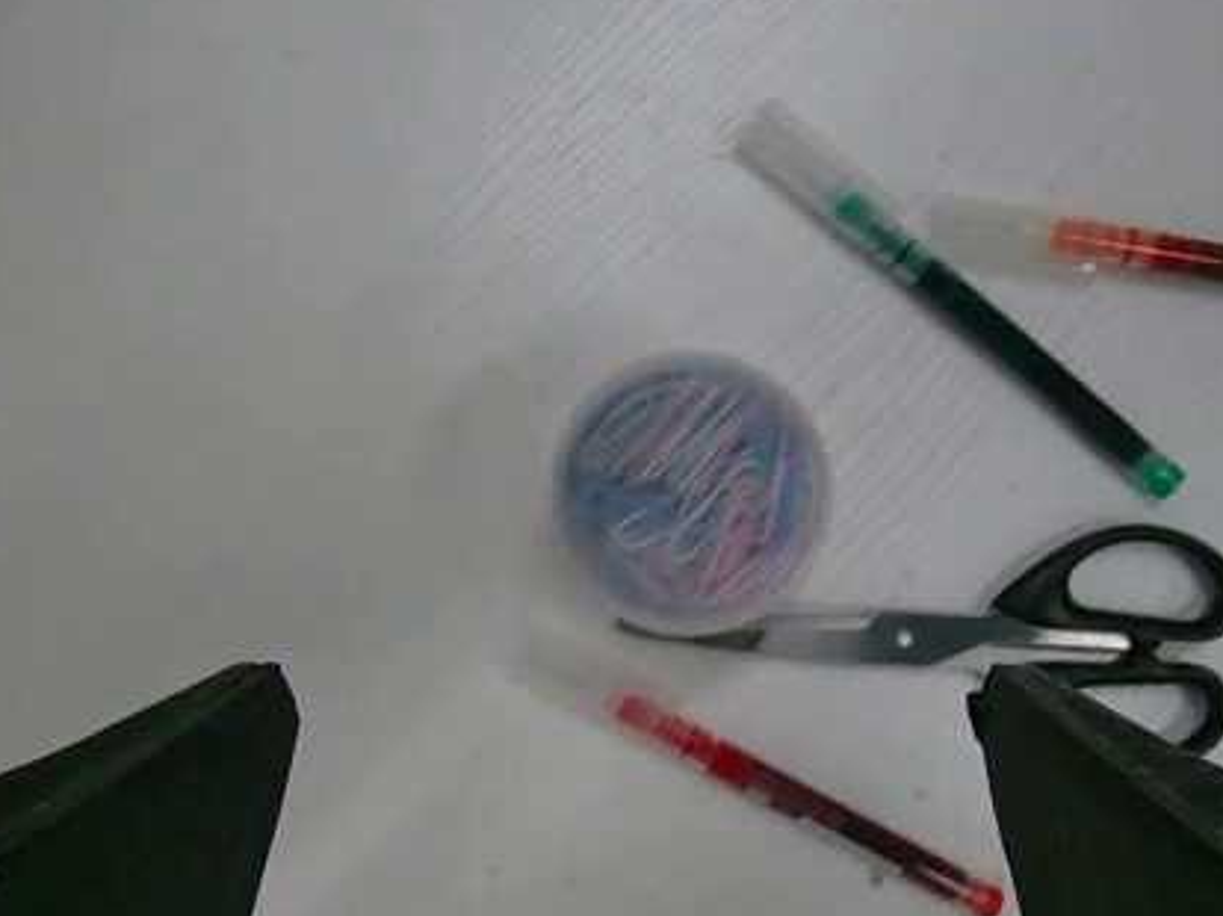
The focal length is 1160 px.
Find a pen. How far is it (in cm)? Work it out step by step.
Position in the image: (778, 146)
Endpoints: (749, 121), (1175, 486)
Size in the image = √((1175 - 749)² + (486 - 121)²) = 561 px
Physical size ≈ 13.9 cm
Depth = focal length · physical size / size in the image = 1160 · 13.9 / 561 = 28.7 cm
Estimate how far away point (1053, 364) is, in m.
0.285
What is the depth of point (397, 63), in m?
0.277
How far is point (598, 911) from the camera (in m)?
0.295
